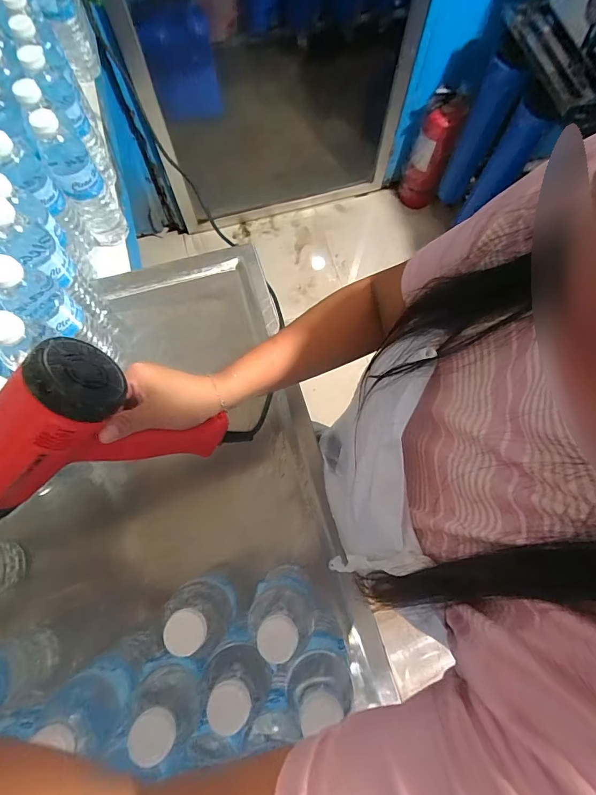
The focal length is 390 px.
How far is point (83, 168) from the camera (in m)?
0.54
